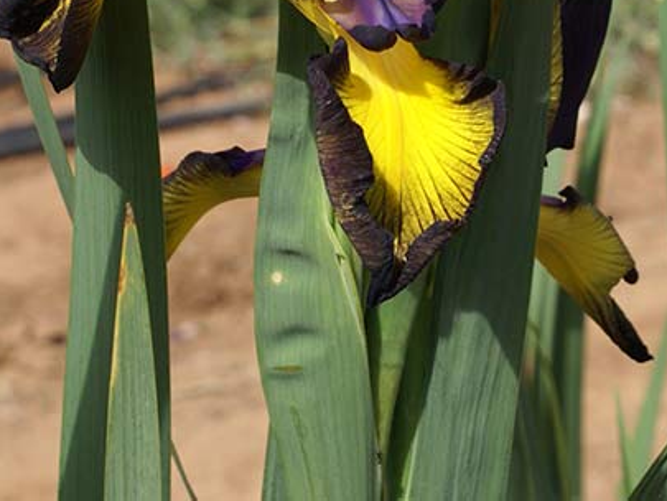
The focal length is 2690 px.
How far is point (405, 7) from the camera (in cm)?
43.2
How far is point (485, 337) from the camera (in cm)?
43.5
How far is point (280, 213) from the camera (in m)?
0.435
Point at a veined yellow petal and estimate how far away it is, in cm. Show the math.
Pixel: (401, 150)
Edge pixels: (394, 292), (404, 42)
Apparent size = sqrt((404 - 394)^2 + (292 - 42)^2) = 250 px
True size: about 4.0 cm
Distance = focal length * true size / apparent size = 2690 * 4.0 / 250 = 43.0 cm
